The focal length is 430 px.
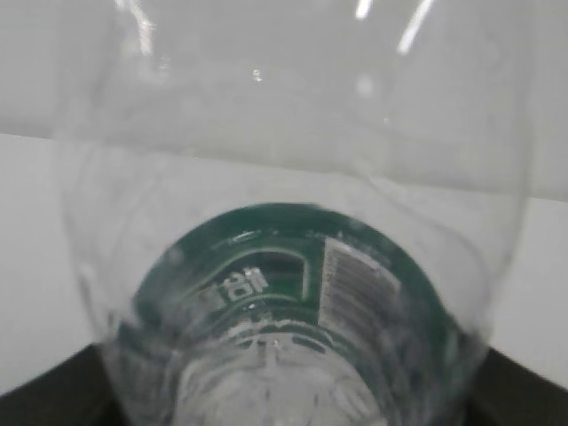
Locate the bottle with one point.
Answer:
(294, 177)

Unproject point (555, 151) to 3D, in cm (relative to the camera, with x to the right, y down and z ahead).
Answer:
(24.8, -4.2, 40.6)

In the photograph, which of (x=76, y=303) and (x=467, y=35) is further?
(x=467, y=35)

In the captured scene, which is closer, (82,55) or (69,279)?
(69,279)

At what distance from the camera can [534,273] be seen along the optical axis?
0.317m

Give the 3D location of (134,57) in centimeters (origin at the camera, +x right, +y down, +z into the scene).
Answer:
(-12.4, -11.4, 35.7)

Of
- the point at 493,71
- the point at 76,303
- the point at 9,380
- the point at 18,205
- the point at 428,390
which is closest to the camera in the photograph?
the point at 428,390

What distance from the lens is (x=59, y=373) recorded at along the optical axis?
0.237 feet

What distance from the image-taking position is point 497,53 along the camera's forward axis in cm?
36.4

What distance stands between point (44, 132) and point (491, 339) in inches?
15.73

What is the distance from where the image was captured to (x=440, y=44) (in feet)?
1.189

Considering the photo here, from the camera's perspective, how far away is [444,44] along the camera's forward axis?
14.26 inches

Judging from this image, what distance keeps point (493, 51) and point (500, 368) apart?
13.91 inches

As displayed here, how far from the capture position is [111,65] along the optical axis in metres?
0.353

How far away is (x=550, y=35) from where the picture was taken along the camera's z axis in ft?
1.145

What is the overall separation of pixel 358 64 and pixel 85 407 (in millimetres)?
351

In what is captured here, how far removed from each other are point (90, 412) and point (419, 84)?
36.8 centimetres

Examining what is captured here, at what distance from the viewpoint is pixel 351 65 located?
37.0 cm
